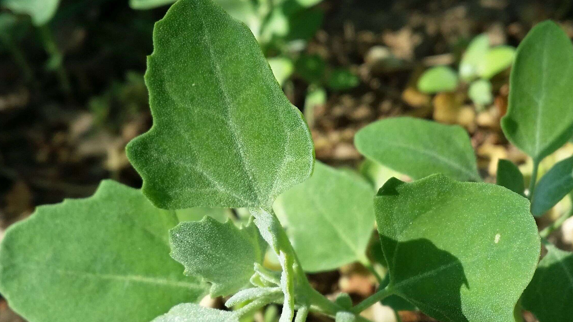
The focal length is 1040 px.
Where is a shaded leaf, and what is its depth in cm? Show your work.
Pixel: (458, 250)
Edges: (386, 184), (515, 303)
Apparent size = sqrt((515 - 386)^2 + (303 - 184)^2) = 176 px
Physical size ≈ 2.9 cm
Distance from the camera = focal length * physical size / apparent size = 1040 * 2.9 / 176 = 17.1 cm
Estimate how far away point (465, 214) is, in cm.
16.9
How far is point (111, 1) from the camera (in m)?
0.395
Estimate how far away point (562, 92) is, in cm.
19.9
